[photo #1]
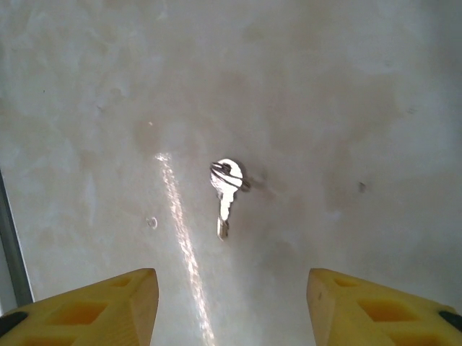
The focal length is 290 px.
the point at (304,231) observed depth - 13.3cm
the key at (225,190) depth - 14.0cm
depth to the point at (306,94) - 13.0cm
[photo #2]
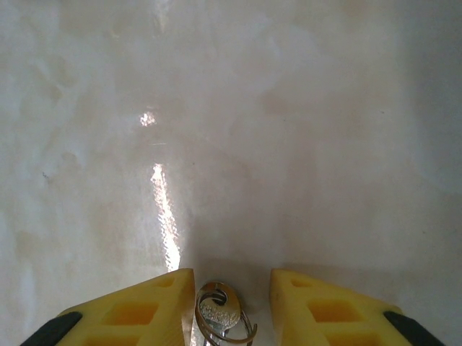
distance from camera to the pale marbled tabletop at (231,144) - 9.3cm
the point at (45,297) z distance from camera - 11.2cm
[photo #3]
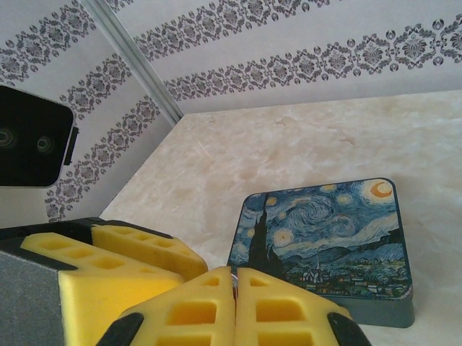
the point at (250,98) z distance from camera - 68.8cm
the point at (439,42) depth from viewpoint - 41.1cm
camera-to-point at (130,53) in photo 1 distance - 14.9cm
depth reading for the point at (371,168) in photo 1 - 12.5cm
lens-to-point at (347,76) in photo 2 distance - 8.5cm
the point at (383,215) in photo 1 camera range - 12.5cm
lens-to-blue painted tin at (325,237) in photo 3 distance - 28.2cm
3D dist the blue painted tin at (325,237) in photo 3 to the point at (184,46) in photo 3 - 57.1cm
